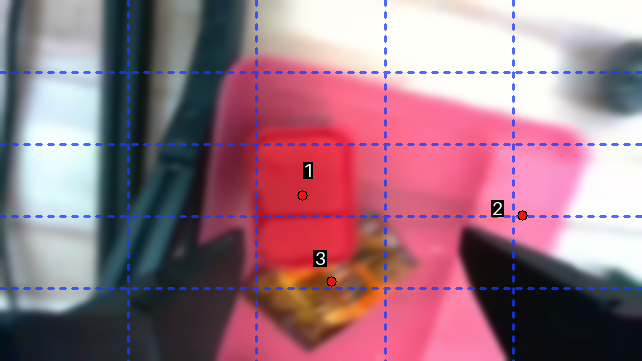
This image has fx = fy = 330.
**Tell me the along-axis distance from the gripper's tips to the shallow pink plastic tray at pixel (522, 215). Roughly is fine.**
The approach-axis offset between the TCP and the shallow pink plastic tray at pixel (522, 215) is 12 centimetres.

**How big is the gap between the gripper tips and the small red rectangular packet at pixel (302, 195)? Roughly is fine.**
The small red rectangular packet at pixel (302, 195) sits 4 centimetres from the gripper's fingertips.

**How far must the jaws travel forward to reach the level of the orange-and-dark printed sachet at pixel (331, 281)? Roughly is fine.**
Only counting the approach direction, the orange-and-dark printed sachet at pixel (331, 281) is forward of the fingertip plane by 10 centimetres.

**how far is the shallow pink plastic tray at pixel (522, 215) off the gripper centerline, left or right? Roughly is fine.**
The arm's lateral step to align the jaws with the shallow pink plastic tray at pixel (522, 215) is 14 centimetres to the right.

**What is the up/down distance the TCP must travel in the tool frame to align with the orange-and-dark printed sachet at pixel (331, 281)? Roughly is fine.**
In gripper coordinates, the vertical delta from the gripper's pointing axis to the orange-and-dark printed sachet at pixel (331, 281) is 9 centimetres down.

